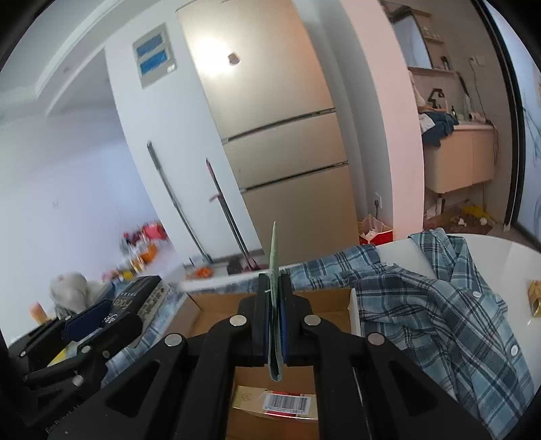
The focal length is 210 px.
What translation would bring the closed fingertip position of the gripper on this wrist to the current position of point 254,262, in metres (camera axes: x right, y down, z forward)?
(-0.103, 0.214, 1.277)

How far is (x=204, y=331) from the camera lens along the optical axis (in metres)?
0.27

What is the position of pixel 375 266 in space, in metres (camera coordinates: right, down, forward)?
(0.161, 0.061, 0.283)

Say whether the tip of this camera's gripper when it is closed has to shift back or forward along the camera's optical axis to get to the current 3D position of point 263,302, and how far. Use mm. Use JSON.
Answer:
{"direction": "back", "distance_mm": 38}

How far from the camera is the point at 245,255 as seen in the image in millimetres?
1360

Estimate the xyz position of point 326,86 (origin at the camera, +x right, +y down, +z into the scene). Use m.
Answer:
(0.238, -0.590, 0.711)

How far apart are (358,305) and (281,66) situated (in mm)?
891

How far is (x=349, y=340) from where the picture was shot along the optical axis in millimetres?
70

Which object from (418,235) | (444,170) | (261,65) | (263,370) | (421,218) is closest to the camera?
(263,370)

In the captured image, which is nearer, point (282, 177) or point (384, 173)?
point (282, 177)

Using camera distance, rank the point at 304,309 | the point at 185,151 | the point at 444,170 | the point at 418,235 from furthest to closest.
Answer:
the point at 185,151 > the point at 444,170 > the point at 418,235 > the point at 304,309

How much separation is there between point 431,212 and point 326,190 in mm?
1212

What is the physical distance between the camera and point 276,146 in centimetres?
85.4

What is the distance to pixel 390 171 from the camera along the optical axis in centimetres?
94.1

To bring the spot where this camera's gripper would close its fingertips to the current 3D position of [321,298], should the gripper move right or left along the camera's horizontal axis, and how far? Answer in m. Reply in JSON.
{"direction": "right", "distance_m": 0.061}

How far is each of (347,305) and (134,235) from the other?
3.03m

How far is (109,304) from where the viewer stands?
0.13m

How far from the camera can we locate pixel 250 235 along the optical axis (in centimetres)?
165.7

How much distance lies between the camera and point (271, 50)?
64.6cm

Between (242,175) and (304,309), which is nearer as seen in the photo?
(304,309)

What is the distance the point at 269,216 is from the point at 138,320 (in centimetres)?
91.4

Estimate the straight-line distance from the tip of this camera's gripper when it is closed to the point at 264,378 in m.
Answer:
0.14

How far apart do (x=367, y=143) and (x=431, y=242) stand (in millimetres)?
1095

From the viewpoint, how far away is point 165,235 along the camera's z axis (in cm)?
283.2

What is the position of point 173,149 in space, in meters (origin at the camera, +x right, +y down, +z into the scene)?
(-0.721, -0.573, 1.363)

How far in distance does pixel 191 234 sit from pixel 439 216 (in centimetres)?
214.9

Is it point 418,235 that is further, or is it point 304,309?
point 418,235
